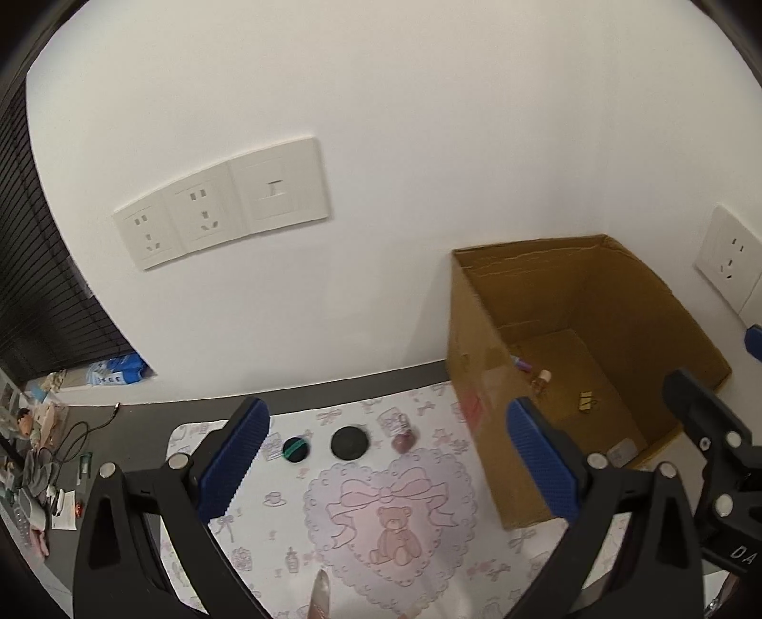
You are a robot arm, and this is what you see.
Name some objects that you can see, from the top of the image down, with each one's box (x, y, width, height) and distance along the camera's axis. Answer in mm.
1. white wall socket: [229, 138, 100, 95], 244 mm
2. white wall socket: [162, 163, 85, 88], 236 mm
3. brown cardboard box: [447, 235, 284, 293], 445 mm
4. small amber bottle: [531, 369, 21, 27], 394 mm
5. white patterned placemat: [209, 383, 357, 236], 295 mm
6. black round disc: [331, 426, 38, 35], 378 mm
7. black round disc: [282, 437, 28, 26], 372 mm

